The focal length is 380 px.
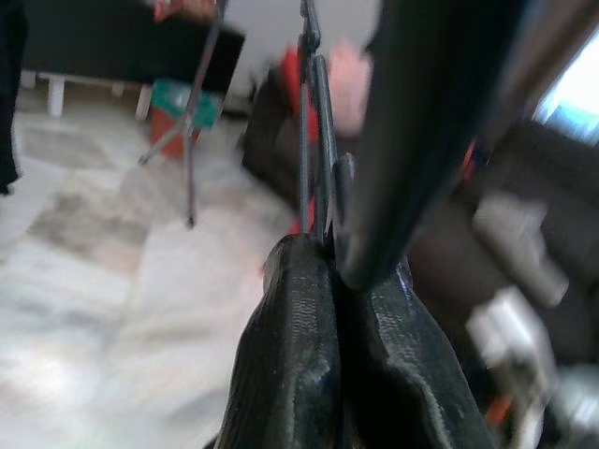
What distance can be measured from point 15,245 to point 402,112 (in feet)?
3.82

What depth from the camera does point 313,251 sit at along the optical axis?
74 millimetres

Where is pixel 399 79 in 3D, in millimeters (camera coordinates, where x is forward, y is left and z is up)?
(51, -13, 20)

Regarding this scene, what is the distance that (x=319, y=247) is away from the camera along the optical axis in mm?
76

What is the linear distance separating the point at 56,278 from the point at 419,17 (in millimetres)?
1108

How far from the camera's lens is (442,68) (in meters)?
0.05

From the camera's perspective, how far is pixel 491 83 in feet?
0.16

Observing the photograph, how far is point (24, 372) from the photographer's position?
2.579 ft

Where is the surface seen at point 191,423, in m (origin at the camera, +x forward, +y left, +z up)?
(0.859, 0.249, -0.452)

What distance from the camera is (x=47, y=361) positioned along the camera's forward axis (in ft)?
2.68

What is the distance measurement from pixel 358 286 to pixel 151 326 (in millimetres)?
1030

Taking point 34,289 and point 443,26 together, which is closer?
point 443,26

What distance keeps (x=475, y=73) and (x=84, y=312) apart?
105.5 centimetres

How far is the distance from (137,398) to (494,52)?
976mm

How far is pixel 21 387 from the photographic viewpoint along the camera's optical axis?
76.8cm

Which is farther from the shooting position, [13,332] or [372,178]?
[13,332]

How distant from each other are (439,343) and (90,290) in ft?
3.54

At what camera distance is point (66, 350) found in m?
0.85

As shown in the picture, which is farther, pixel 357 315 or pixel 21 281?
pixel 21 281

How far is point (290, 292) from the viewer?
0.210 feet

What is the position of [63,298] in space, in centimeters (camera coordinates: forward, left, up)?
(91.8, 57.8, -18.0)
